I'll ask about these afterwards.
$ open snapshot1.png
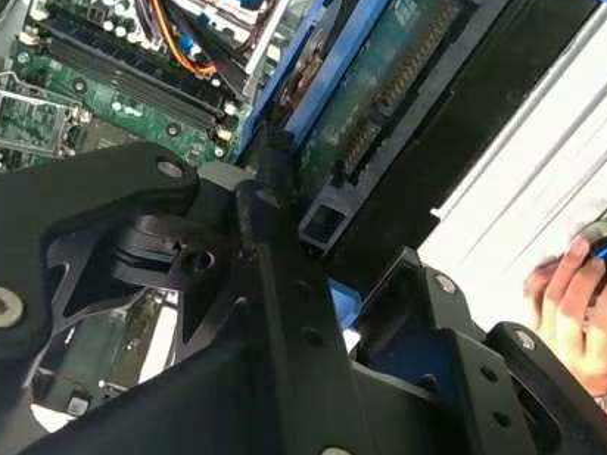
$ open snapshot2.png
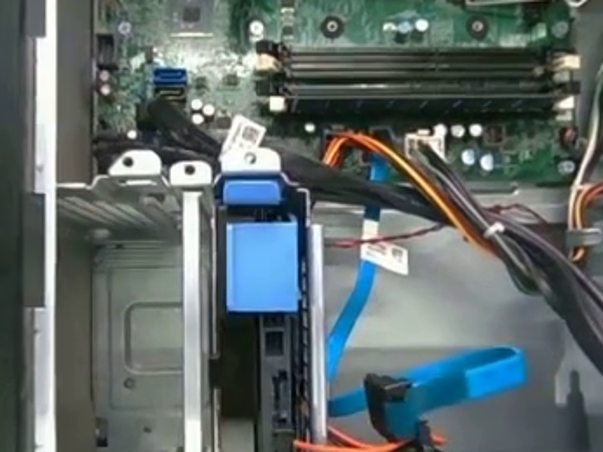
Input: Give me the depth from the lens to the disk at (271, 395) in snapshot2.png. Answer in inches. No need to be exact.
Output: Maybe 8 inches.
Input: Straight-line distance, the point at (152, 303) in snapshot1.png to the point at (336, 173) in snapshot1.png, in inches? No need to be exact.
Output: I get 17 inches.
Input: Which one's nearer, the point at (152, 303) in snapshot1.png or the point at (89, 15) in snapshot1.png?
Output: That would be the point at (89, 15) in snapshot1.png.
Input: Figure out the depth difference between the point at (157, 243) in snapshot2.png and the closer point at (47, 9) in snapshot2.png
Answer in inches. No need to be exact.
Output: 6 inches behind.
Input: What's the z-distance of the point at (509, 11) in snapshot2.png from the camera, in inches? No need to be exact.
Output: 14 inches.
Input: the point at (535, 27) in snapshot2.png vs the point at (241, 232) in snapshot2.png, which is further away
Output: The point at (535, 27) in snapshot2.png is further away.
